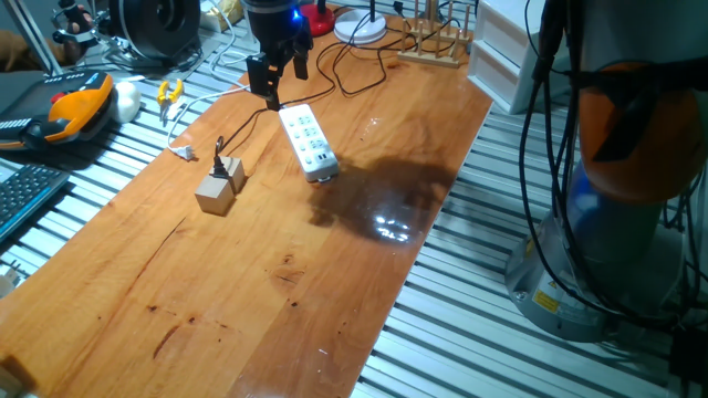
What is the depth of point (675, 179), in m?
0.486
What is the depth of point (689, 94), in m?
0.458
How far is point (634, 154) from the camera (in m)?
0.486
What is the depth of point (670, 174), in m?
0.484
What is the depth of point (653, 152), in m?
0.479
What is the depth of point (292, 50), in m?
0.790
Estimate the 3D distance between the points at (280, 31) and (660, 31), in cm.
47.0
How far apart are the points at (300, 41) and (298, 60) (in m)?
0.031
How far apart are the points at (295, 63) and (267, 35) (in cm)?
12.6
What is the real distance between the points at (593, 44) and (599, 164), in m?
0.117
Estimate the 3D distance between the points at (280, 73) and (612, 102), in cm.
46.7
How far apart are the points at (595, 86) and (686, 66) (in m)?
0.074
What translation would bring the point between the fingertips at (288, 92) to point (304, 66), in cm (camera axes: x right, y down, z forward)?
2.7, -4.3, 0.3
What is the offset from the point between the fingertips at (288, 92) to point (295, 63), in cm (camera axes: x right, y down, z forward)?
1.2, -4.9, 0.7
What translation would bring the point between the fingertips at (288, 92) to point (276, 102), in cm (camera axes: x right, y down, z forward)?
-1.3, 2.5, -4.5
